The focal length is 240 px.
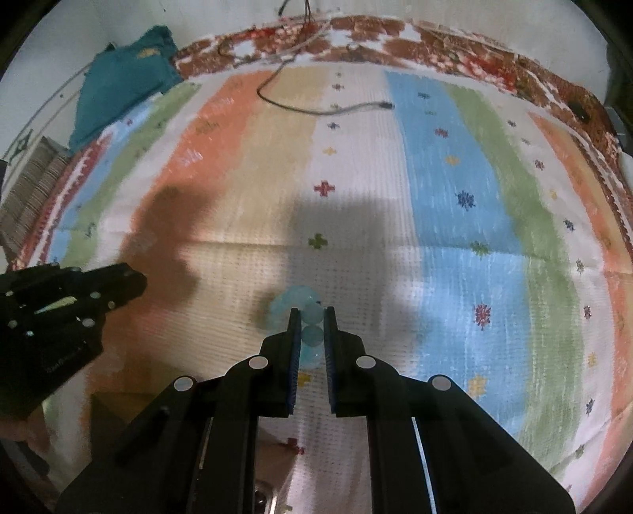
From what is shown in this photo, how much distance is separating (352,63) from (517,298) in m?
0.492

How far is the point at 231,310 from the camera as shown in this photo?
18.4cm

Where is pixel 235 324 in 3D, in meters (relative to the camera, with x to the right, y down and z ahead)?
(-0.063, 0.052, 0.179)

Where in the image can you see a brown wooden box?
(119, 411)

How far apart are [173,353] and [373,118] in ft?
1.129

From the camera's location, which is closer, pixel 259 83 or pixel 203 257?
pixel 203 257

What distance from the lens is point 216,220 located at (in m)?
0.223

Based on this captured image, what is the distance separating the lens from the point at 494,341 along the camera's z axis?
0.149 metres

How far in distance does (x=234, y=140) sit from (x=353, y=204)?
0.610 feet

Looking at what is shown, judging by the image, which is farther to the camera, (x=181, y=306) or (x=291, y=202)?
(x=291, y=202)

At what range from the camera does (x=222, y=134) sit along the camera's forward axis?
0.288m

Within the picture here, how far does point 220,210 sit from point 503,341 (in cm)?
28.7

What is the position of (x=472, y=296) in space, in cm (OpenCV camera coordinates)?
(12.6, 3.0, 16.6)

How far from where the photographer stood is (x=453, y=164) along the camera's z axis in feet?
0.750

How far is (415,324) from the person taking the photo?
16.3 cm

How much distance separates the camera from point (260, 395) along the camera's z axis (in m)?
0.064

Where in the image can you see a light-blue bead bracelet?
(311,312)

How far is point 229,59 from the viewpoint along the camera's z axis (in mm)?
453

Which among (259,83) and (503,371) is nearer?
(503,371)
